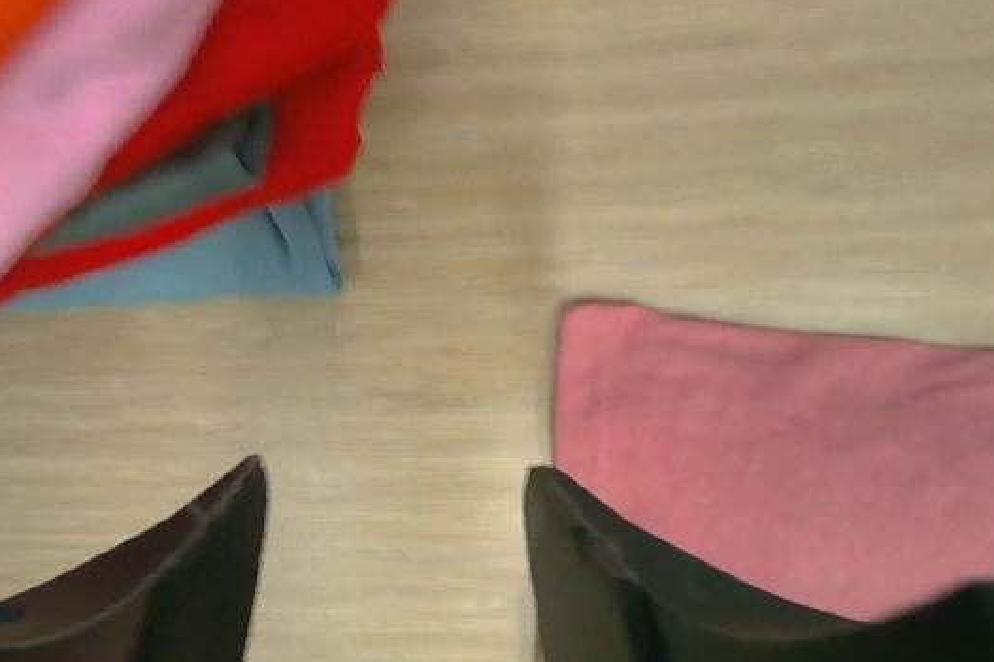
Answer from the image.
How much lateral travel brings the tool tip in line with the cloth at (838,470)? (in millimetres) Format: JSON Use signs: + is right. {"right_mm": 161}
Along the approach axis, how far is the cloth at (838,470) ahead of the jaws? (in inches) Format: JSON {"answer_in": 2.7}
